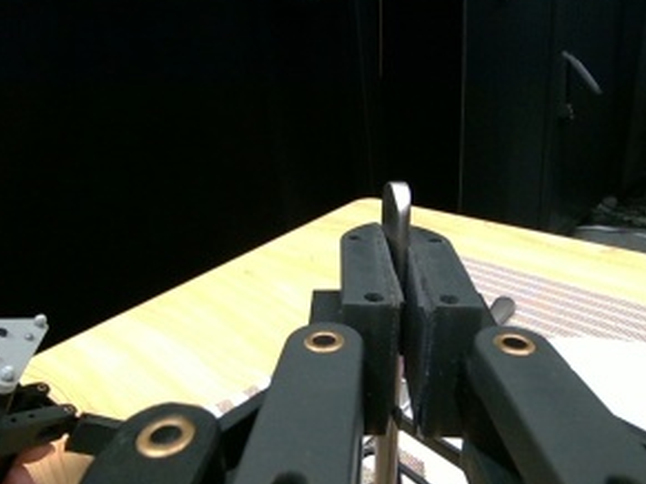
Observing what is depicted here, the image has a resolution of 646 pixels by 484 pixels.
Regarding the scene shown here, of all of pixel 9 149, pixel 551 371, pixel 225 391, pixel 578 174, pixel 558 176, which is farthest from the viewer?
pixel 578 174

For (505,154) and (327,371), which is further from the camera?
(505,154)

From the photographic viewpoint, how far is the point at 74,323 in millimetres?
1134

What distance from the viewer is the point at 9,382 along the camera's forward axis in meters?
0.23

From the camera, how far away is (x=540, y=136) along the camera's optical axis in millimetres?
1394

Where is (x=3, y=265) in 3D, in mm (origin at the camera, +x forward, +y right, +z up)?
(1016, -650, -47)

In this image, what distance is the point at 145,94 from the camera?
1130 millimetres

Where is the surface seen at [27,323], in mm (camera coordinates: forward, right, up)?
(264, -156, -43)

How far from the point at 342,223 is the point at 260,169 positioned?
0.83m

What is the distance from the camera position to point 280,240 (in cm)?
59.4

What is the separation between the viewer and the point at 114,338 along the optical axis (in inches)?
17.75

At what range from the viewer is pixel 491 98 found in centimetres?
141.7

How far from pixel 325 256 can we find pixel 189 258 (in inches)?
33.19

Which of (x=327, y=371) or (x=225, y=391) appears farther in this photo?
(x=225, y=391)

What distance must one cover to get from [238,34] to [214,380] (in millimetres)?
1100

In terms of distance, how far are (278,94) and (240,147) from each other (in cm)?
19.5

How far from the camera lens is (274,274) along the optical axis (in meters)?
0.52
